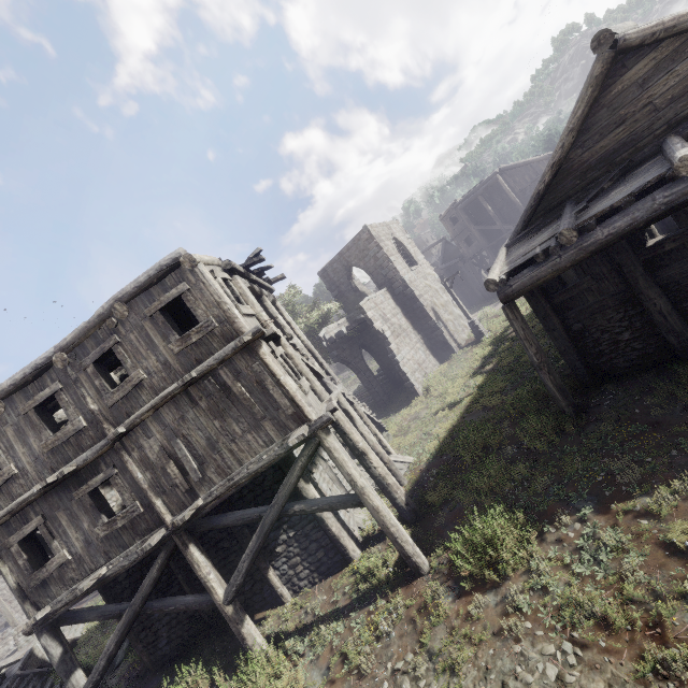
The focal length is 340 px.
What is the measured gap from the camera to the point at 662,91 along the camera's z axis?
7867 mm

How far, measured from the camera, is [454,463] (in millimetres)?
12320

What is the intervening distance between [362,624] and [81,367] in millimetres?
9683

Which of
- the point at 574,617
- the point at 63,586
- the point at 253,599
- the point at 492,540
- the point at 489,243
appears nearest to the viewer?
the point at 574,617

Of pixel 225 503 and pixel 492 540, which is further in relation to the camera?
pixel 225 503

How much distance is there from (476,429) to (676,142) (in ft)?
30.1

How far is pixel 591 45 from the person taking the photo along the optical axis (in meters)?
7.89

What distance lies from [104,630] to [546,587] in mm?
22781

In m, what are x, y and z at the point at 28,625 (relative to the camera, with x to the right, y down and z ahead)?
(-8.03, 7.15, 8.75)

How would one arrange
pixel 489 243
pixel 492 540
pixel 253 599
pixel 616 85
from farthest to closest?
pixel 489 243 > pixel 253 599 > pixel 616 85 > pixel 492 540

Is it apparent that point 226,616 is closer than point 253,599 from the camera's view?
Yes

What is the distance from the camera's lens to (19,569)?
9273 millimetres

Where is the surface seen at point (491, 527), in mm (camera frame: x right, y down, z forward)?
(3196, 3963, 7438)

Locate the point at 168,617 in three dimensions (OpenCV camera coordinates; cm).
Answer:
(-574, 893, 1123)

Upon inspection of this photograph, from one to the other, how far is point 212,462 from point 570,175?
492 inches

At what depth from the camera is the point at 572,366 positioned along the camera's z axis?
37.0 ft

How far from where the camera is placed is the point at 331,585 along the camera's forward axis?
34.3 feet

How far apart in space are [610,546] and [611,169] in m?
9.02

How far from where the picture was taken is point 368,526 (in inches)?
478

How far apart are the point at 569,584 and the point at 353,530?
7074mm

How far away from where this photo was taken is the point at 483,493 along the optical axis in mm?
9062

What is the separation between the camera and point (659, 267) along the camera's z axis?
9133mm
